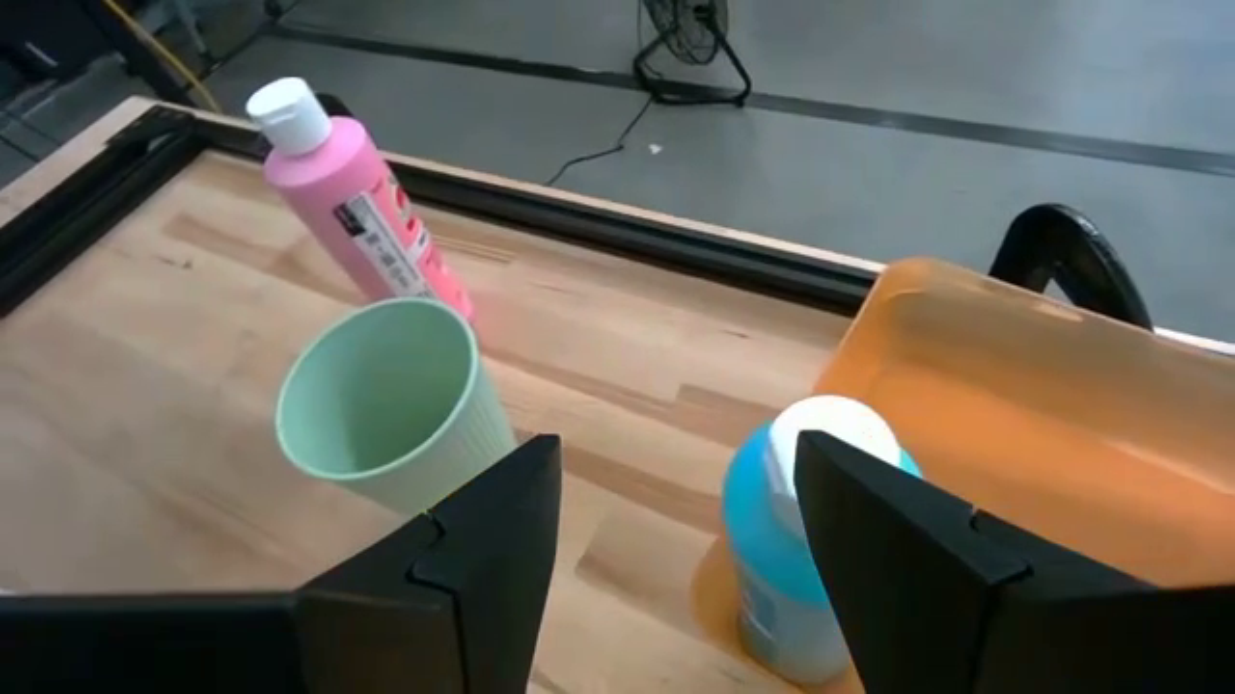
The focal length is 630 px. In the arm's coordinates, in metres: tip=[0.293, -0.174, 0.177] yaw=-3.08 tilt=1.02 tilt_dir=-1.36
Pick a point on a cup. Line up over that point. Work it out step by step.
Cup: pixel (386, 409)
Going straight down, the gripper lands at: (734, 574)
Gap right in the image ≈ -0.157 m
Gap up in the image ≈ 0.100 m
Image right, in the arm's axes = (cos(yaw), sin(yaw)) = (cos(-3.08), sin(-3.08)) = (-0.998, -0.062)
Image up, in the arm's axes = (-sin(yaw), cos(yaw)) = (0.062, -0.998)
Move = gap right × image right + gap up × image up = -0.157 × (-0.998, -0.062) + 0.100 × (0.062, -0.998) = (0.163, -0.090) m
Target = tip + move = (0.293, -0.174) + (0.163, -0.090) = (0.456, -0.264) m
Length of the move = √(0.163² + (-0.090)²) = 0.186 m
Lined up before the move (within 0.02 m)? 0.186 ≥ 0.02, so no
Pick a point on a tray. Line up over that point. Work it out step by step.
Tray: pixel (1042, 415)
Going straight down, the gripper lands at: (734, 574)
Gap right in the image ≈ 0.141 m
Gap up in the image ≈ 0.099 m
Image right, in the arm's axes = (cos(yaw), sin(yaw)) = (cos(-3.08), sin(-3.08)) = (-0.998, -0.062)
Image up, in the arm's axes = (-sin(yaw), cos(yaw)) = (0.062, -0.998)
Move = gap right × image right + gap up × image up = 0.141 × (-0.998, -0.062) + 0.099 × (0.062, -0.998) = (-0.135, -0.108) m
Target = tip + move = (0.293, -0.174) + (-0.135, -0.108) = (0.158, -0.282) m
Length of the move = √((-0.135)² + (-0.108)²) = 0.173 m
Lined up before the move (within 0.02 m)? 0.173 ≥ 0.02, so no
